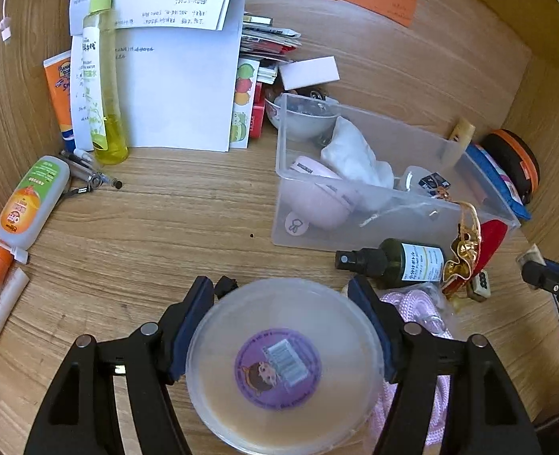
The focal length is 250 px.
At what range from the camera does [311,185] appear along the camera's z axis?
0.146 metres

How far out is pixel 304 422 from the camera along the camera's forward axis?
6.3 centimetres

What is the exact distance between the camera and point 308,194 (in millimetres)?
151

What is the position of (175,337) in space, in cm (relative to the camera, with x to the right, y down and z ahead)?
(-3.5, 3.7, 7.1)

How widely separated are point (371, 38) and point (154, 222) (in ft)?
1.228

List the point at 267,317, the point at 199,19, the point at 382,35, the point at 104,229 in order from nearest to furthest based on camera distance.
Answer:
the point at 267,317 < the point at 199,19 < the point at 104,229 < the point at 382,35

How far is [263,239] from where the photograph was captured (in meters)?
0.198

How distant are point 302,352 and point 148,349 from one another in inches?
2.04

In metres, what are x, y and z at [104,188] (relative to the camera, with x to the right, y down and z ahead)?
(-0.176, -0.037, 0.200)

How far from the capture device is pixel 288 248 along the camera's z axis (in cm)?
19.6

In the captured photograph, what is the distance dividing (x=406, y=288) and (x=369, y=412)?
0.108 m

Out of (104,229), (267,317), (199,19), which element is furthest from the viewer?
(104,229)

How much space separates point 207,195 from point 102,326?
0.146m

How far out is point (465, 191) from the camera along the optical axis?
0.251 m

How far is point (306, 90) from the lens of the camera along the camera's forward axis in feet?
0.913

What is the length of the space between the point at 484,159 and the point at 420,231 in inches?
12.45

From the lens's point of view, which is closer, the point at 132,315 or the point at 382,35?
the point at 132,315

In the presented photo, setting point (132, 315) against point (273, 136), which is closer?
point (132, 315)

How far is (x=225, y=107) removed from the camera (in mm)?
234

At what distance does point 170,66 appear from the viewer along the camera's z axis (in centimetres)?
19.2

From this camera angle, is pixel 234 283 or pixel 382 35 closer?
pixel 234 283

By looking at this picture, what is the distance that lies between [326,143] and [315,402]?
28.1cm

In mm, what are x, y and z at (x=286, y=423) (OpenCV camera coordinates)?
(2, 66, 63)
